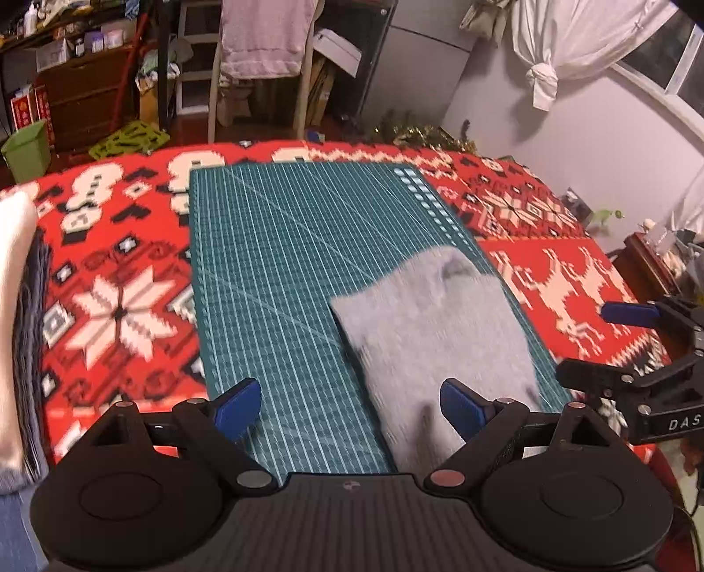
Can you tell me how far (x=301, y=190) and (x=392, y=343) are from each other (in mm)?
214

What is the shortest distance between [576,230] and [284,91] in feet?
4.386

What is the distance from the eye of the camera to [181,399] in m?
0.180

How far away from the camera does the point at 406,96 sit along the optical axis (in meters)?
1.462

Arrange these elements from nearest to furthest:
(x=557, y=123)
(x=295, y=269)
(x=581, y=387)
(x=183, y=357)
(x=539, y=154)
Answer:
(x=581, y=387), (x=183, y=357), (x=295, y=269), (x=557, y=123), (x=539, y=154)

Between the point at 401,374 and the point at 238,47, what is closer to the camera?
the point at 401,374

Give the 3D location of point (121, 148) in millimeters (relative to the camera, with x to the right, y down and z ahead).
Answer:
(-946, -586, 1023)

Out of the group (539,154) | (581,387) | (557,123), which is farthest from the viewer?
(539,154)

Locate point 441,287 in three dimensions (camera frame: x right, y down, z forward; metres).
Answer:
(0.067, 0.001, 0.241)

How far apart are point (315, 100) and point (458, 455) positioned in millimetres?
1697

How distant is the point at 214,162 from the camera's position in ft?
1.146

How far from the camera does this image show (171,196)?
0.967ft

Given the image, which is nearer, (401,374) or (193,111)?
(401,374)

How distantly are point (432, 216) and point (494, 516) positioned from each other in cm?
35.6

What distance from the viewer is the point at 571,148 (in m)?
1.073

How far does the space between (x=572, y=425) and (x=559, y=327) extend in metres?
0.294

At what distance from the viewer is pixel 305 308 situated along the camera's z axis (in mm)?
247

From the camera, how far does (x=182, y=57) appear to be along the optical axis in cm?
113.3

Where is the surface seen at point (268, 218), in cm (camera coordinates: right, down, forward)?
(-8.0, -6.5, 30.2)

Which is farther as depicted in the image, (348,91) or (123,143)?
(348,91)

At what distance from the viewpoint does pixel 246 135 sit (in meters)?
1.328

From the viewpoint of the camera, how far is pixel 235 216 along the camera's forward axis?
11.56 inches

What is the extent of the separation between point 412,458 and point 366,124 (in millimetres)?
1627
